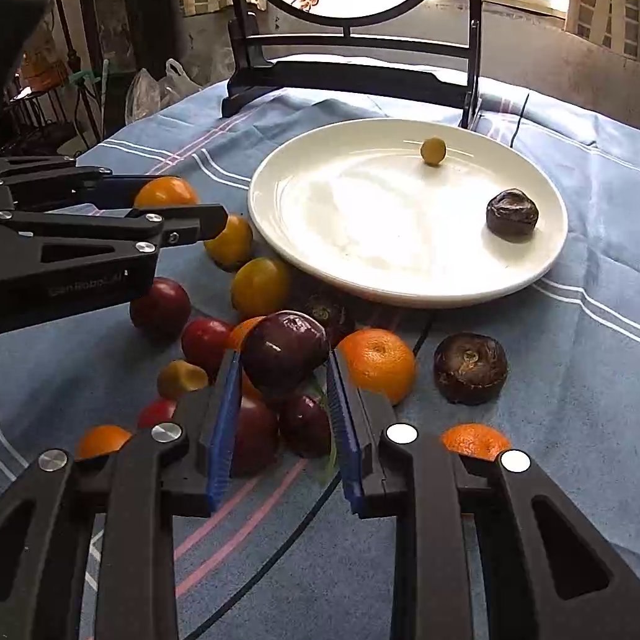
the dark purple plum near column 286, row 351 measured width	1.1 inches
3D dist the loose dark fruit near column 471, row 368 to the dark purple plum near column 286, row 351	4.4 inches
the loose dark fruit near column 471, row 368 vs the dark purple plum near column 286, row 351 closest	The dark purple plum
